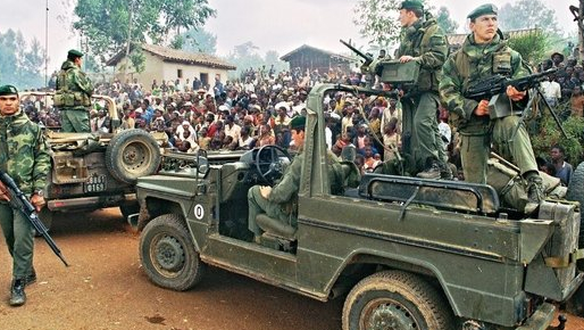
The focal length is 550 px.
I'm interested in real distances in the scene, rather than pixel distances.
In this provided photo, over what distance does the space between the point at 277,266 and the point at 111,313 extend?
158 cm

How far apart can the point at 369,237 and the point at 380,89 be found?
1.52m

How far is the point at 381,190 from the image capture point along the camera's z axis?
3755 mm

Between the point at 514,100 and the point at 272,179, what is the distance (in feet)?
7.18

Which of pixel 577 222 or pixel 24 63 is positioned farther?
pixel 24 63

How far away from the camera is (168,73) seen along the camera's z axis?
3156 cm

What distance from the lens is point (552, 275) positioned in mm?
3032

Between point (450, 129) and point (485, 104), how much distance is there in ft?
14.2

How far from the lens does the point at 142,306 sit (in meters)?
4.85

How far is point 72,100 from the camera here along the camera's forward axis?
8171 mm

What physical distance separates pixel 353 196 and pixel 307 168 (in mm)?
407

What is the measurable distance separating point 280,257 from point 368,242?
0.84 meters

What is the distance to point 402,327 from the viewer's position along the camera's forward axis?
3.46 meters

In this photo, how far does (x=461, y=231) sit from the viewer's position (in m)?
3.18

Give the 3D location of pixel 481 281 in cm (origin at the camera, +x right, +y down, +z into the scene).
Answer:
(109, 67, 314)

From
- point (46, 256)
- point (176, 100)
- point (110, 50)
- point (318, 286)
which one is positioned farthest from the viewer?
point (110, 50)

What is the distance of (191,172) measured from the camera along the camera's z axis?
17.5ft

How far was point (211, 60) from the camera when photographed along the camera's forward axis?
3375 centimetres

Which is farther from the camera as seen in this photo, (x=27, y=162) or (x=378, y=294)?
(x=27, y=162)

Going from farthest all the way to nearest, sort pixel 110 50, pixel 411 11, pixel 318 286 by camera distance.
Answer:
pixel 110 50 > pixel 411 11 > pixel 318 286

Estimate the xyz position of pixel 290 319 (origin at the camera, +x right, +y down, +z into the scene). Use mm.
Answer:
(-13, 1294, 4614)

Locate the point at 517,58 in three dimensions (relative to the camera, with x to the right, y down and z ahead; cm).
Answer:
(166, -78, 397)

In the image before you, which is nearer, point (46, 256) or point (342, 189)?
point (342, 189)
